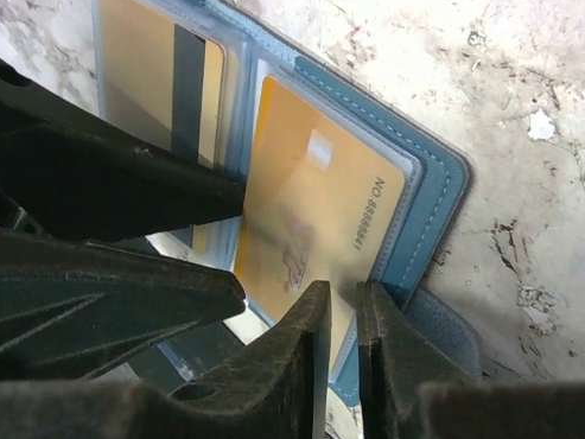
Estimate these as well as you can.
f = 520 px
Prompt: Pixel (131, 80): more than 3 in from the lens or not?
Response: yes

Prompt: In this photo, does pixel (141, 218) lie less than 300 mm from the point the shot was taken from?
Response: yes

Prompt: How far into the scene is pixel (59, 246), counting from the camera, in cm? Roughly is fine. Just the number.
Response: 14

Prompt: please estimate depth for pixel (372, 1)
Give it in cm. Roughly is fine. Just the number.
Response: 12

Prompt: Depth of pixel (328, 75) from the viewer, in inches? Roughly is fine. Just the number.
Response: 5

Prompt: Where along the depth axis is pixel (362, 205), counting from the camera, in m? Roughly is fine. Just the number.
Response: 0.14

